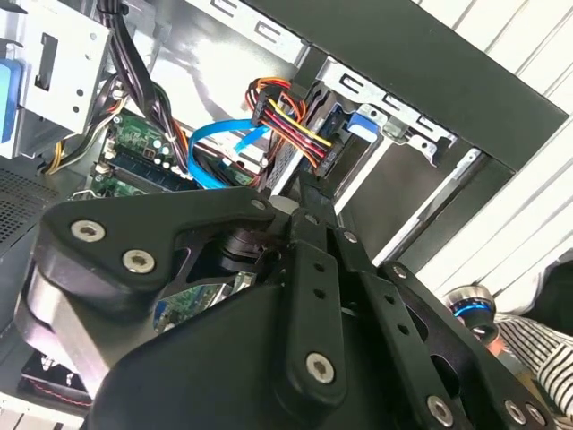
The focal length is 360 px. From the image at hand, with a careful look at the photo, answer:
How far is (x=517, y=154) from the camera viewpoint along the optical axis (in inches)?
7.32

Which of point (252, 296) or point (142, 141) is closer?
point (252, 296)

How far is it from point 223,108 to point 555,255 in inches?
17.28

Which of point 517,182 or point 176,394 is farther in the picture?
point 517,182

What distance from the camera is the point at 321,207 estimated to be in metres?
0.14

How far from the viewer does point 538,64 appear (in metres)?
0.33

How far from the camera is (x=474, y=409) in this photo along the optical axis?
84 millimetres

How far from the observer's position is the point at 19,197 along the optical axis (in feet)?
1.05

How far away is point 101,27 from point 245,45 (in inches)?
6.80

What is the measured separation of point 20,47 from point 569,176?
492 millimetres

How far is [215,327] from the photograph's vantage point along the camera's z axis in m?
0.07

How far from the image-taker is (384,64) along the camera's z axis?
0.539ft

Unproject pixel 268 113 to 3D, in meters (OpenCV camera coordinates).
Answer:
(-0.009, -0.057, 0.201)

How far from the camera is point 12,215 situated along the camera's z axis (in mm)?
303

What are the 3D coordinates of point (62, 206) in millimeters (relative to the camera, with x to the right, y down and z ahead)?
(-46, -1, 73)

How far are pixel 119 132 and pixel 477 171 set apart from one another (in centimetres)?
31.4

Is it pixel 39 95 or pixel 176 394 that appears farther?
pixel 39 95

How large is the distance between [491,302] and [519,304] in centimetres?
30.9

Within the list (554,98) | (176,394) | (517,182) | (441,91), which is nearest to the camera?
(176,394)

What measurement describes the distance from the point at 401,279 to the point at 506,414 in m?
0.04

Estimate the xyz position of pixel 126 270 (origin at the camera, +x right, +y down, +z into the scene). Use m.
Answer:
(-0.030, 0.011, 0.068)

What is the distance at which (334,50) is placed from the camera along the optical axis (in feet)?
0.53

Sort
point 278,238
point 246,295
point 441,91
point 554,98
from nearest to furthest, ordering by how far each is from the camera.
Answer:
1. point 246,295
2. point 278,238
3. point 441,91
4. point 554,98
